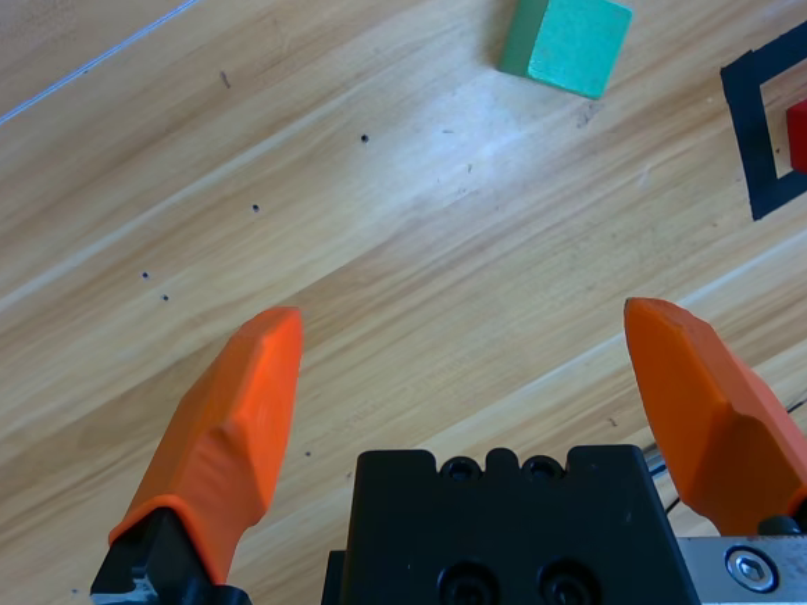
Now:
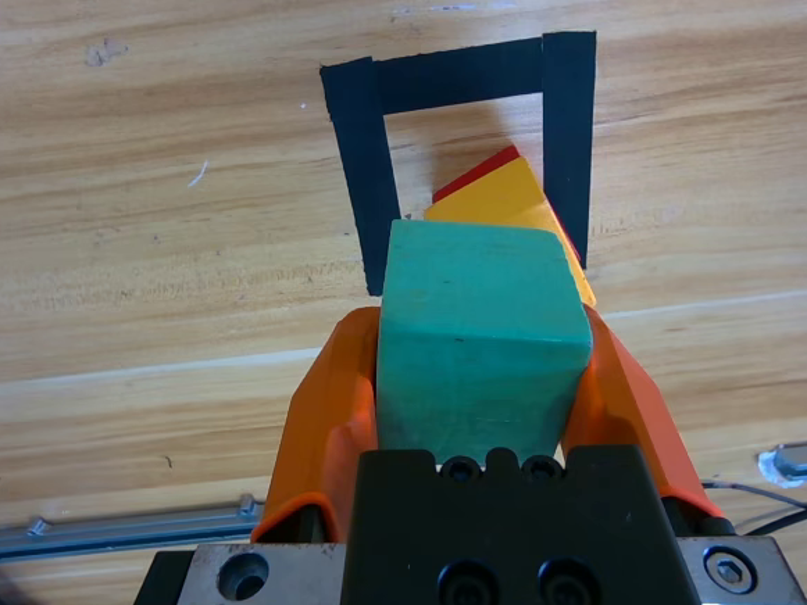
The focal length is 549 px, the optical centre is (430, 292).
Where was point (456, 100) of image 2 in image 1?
[804, 56]
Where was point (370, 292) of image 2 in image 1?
[754, 217]
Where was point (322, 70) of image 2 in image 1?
[722, 70]
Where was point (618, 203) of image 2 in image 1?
out of view
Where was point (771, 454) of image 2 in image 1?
out of view
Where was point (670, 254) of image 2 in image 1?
out of view
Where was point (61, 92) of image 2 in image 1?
[560, 152]
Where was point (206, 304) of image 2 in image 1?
[644, 274]
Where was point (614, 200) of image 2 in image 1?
out of view
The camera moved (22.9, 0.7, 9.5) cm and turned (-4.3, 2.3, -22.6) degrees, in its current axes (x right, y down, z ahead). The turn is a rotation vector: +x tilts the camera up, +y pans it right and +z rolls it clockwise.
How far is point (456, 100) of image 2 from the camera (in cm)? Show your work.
Match in image 1: (804, 56)
Lens distortion: small
Corrected for the turn = (804, 56) rotated by (4.3, -2.3, 22.6) degrees = (850, 174)
Shift in x = 850 - 456 = 394 px
Pixels from centre = 850 - 430 = 420 px
Depth = (focal length * move right - pixels from centre * move ahead) / shift = (549 * 22.9 - 420 * 9.5) / 394 = (12572.1 - 3990) / 394 = 8582.1 / 394 = 21.8 cm
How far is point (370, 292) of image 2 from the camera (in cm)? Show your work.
Match in image 1: (754, 217)
Lens distortion: small
Corrected for the turn = (754, 217) rotated by (4.3, -2.3, 22.6) degrees = (738, 302)
Shift in x = 738 - 370 = 368 px
Pixels from centre = 738 - 430 = 308 px
Depth = (focal length * move right - pixels from centre * move ahead) / shift = (549 * 22.9 - 308 * 9.5) / 368 = (12572.1 - 2926) / 368 = 9646.1 / 368 = 26.2 cm
